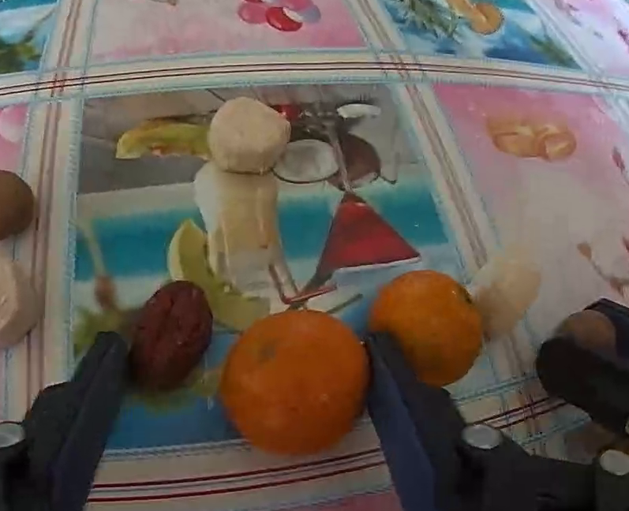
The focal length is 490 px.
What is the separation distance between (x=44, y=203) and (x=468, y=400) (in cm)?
14.7

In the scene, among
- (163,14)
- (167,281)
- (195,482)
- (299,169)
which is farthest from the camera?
(163,14)

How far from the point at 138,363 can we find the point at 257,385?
34 millimetres

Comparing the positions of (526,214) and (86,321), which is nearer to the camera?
(86,321)

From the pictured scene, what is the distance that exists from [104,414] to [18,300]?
0.043 meters

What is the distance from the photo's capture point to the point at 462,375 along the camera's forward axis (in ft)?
0.424

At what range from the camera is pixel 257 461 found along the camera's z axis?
118 millimetres

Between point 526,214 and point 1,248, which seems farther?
point 526,214

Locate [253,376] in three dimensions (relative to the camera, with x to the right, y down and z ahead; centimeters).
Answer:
(-1.3, 2.7, 10.5)

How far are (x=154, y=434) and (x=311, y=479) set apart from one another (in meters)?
0.043

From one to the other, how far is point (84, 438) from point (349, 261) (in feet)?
0.314

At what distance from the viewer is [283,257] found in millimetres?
148

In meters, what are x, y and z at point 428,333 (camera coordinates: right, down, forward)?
(0.029, 0.020, 0.122)

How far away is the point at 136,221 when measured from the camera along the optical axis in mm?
144

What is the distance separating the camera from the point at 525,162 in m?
0.191

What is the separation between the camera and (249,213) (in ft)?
0.502

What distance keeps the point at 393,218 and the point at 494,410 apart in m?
0.071

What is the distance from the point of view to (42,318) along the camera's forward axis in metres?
0.123

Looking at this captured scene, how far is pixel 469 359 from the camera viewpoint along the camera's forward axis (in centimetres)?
12.6

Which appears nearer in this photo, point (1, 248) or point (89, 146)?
point (1, 248)

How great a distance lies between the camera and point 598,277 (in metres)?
0.171

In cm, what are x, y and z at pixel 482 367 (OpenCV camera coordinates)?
(5.3, 3.5, 14.4)

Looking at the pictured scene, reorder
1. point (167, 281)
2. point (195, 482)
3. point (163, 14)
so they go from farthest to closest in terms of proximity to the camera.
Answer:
point (163, 14) > point (167, 281) > point (195, 482)
